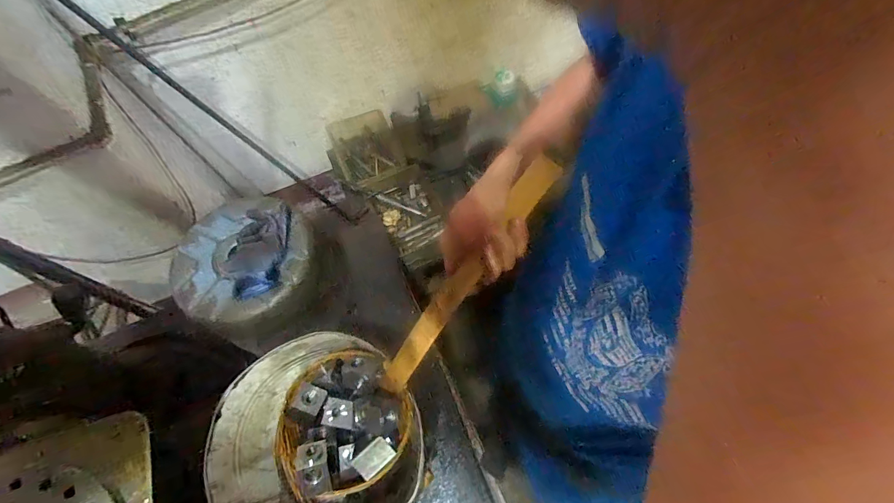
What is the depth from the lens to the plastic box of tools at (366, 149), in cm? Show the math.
Edges: (357, 114), (383, 189)
Physical span across the view ≈ 24.1 cm
Apparent span = √((383 − 357)² + (189 − 114)²) = 79 px
Focal length ≈ 380 px
Depth = focal length × physical span ÷ apparent span = 380 × 24.1 ÷ 79 = 115.9 cm
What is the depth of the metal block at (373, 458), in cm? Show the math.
Edges: (356, 471), (389, 440)
Physical span across the view ≈ 4.5 cm
Apparent span = √((389 − 356)² + (471 − 440)²) = 45 px
Depth = focal length × physical span ÷ apparent span = 380 × 4.5 ÷ 45 = 38.0 cm
